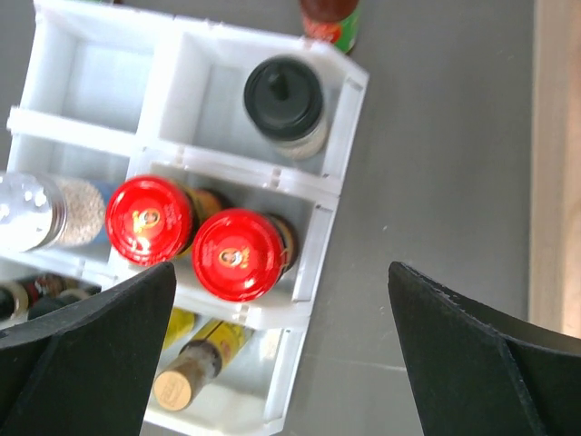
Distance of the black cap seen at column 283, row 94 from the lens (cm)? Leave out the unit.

26.7

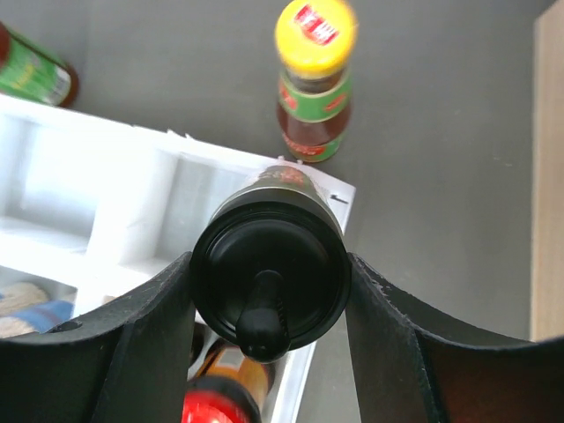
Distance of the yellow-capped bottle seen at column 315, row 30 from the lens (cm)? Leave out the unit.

14.1

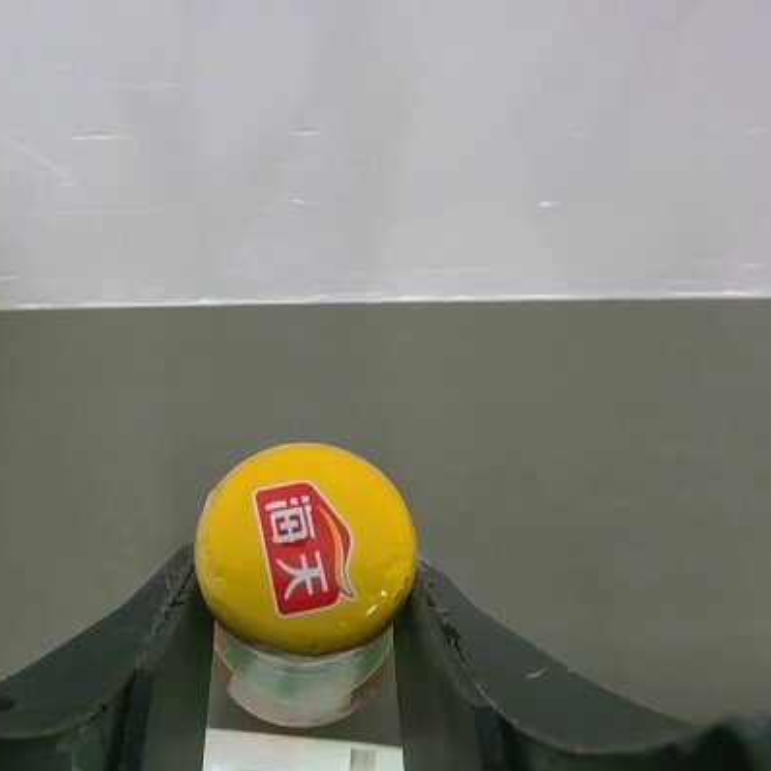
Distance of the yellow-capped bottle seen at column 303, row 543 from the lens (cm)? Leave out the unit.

10.9

